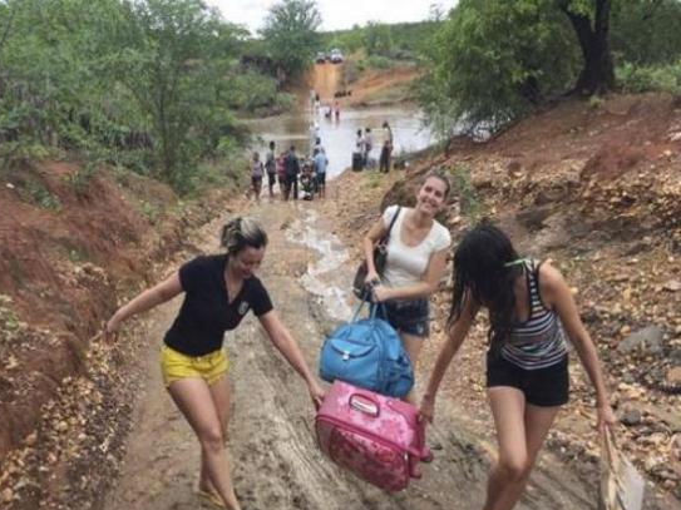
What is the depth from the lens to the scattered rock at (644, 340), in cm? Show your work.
Opposite edges: (619, 343), (662, 343)
Actual span parallel to the image plane ≈ 36.0 cm
Span in pixels = 662 − 619 = 43 px
Focal length ≈ 740 px
Distance from the camera = focal length × actual span / span in pixels = 740 × 36.0 / 43 = 619.5 cm
